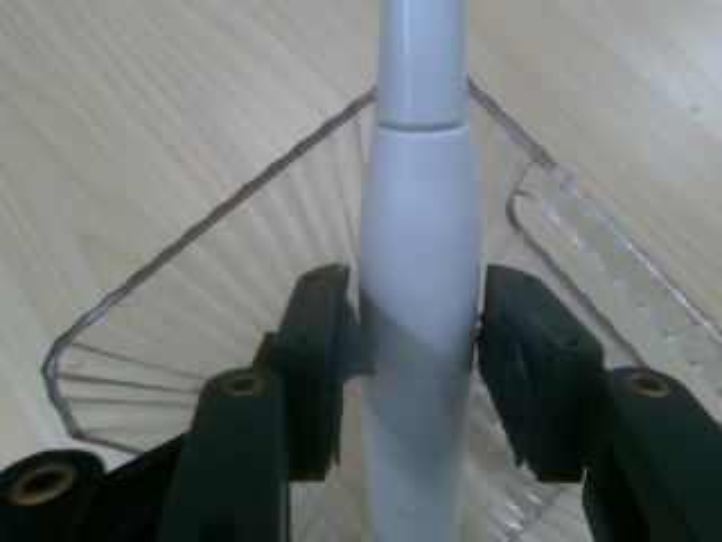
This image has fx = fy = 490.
**Question:** i need the depth for the spot at pixel <348, 217>
**Answer:** 20.4 cm

**Question:** How far apart, point to point, are the spot at pixel <348, 217> and the spot at pixel <3, 461>?
**Answer:** 16.0 cm

**Question:** The spot at pixel <5, 513> vs the spot at pixel <77, 254>: is the first one nearer the camera? (yes/no)
**Answer:** yes

**Question:** Relative to the camera, is the spot at pixel <429, 129> farther off than the spot at pixel <657, 50>? (yes/no)
**Answer:** no

**Question:** I'm checking: the spot at pixel <3, 461> further than 40 cm from the camera? (yes/no)
**Answer:** no

**Question:** I'd like the distance from the camera to the spot at pixel <43, 362>.
**Answer:** 19.1 cm

**Question:** If I drew a straight line from the spot at pixel <429, 129> to the spot at pixel <77, 254>, how long would it be?
**Answer:** 18.1 cm

